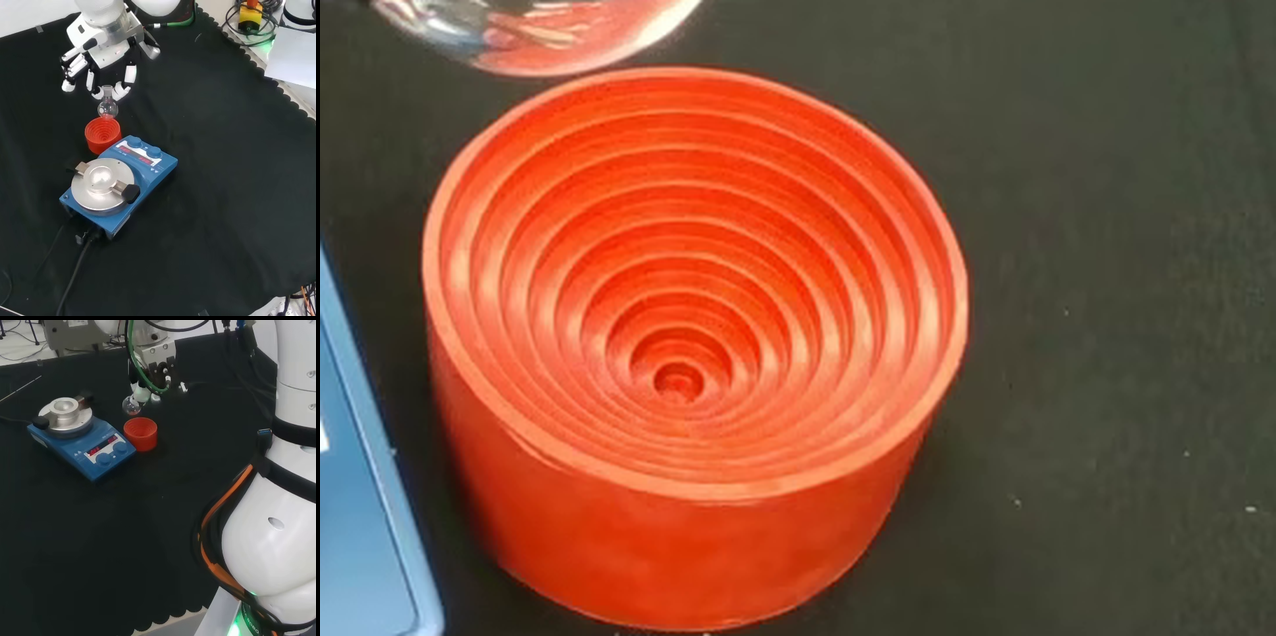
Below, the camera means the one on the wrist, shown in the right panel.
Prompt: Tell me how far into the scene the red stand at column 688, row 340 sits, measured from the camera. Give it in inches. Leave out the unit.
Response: 11.1

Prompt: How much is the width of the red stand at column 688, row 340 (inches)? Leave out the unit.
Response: 3.6

